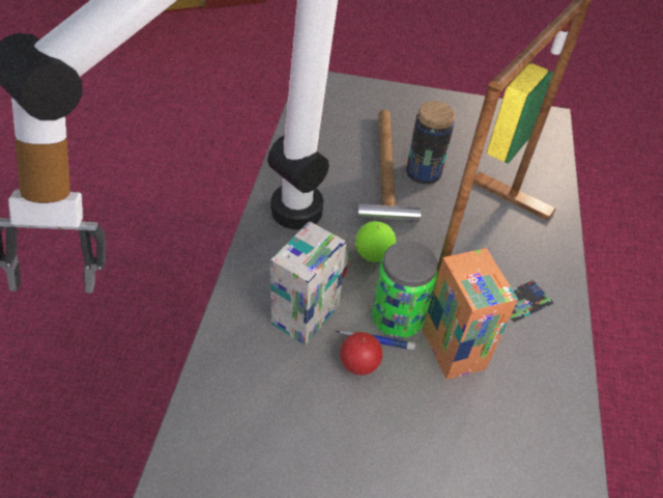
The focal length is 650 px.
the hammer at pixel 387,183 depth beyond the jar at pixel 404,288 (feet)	0.9
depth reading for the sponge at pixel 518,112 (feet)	2.7
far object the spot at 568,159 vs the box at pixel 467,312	spot at 568,159
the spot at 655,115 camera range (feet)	8.1
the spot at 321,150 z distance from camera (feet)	4.2
